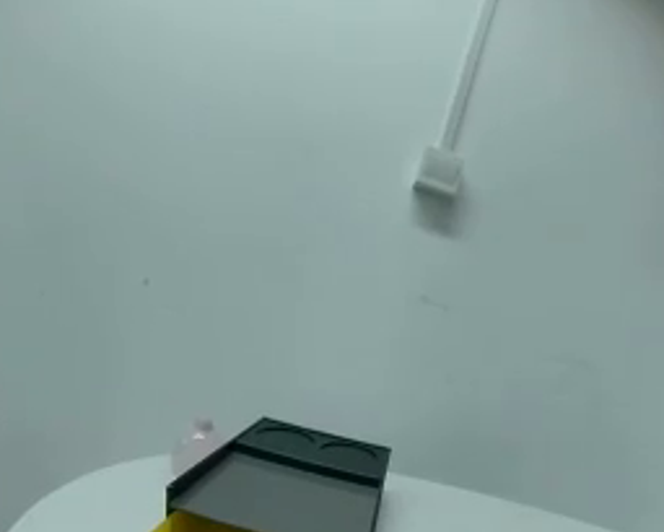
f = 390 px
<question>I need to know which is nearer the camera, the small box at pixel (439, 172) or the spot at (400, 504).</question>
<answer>The spot at (400, 504) is closer to the camera.</answer>
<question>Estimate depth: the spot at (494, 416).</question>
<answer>80 cm from the camera.</answer>
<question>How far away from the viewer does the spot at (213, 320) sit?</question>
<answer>It's roughly 83 cm from the lens.</answer>
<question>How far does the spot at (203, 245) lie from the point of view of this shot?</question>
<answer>Somewhere near 84 cm.</answer>
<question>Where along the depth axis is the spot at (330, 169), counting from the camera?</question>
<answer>The spot at (330, 169) sits about 85 cm away.</answer>
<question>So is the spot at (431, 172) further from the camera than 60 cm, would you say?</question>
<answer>Yep</answer>
